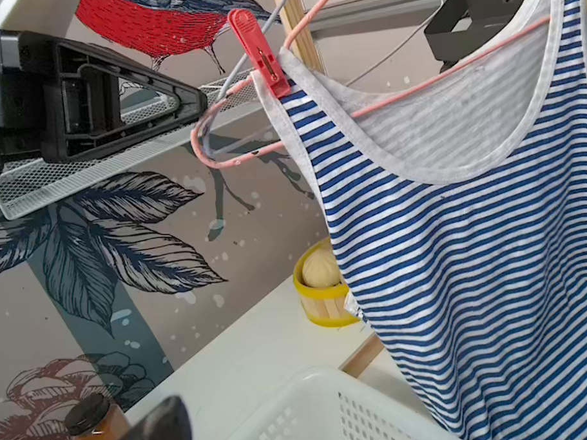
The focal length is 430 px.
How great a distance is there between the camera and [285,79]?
12.39 inches

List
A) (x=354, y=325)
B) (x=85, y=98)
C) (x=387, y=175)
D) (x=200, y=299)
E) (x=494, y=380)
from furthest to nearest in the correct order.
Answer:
(x=200, y=299)
(x=354, y=325)
(x=494, y=380)
(x=387, y=175)
(x=85, y=98)

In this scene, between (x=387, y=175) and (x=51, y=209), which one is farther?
(x=51, y=209)

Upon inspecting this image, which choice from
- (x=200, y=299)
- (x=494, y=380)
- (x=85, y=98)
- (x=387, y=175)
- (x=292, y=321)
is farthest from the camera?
(x=200, y=299)

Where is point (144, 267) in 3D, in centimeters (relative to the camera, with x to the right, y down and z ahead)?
(-22.9, 6.7, 80.9)

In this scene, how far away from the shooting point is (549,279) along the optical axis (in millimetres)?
396

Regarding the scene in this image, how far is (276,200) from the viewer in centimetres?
93.0

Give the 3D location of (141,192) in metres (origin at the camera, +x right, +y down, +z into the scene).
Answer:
(-0.232, -0.047, 0.786)

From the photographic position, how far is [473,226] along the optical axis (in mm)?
360

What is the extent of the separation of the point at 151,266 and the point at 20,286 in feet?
0.544

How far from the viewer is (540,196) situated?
1.213 ft

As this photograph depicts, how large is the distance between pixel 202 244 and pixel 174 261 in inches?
2.08

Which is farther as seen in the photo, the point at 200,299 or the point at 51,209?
the point at 200,299

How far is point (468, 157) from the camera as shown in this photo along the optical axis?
353 millimetres

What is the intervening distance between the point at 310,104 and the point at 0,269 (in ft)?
1.846

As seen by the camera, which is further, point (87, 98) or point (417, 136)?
point (417, 136)

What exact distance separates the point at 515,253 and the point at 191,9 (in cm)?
66.1

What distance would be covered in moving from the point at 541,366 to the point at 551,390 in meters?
0.022

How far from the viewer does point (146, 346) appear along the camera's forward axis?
32.74 inches

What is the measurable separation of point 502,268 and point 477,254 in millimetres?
32

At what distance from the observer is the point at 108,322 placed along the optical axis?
2.597 ft

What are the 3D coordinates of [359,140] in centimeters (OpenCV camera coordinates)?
(5.2, -5.8, 32.7)

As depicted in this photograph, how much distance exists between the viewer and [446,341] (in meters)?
0.361
